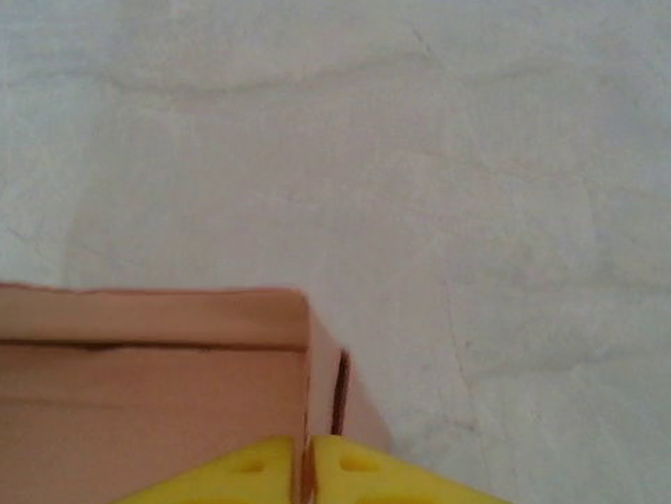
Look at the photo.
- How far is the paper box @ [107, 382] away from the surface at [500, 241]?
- 17.0 cm
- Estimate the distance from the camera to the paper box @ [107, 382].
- 11.9 cm
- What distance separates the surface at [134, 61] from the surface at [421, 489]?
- 31.9 cm
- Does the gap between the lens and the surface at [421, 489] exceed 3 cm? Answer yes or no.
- Yes
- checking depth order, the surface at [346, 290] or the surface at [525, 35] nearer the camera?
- The surface at [346, 290]
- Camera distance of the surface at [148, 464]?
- 10.9 cm
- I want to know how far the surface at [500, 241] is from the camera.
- 23.4 cm
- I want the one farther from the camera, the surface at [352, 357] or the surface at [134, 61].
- The surface at [134, 61]
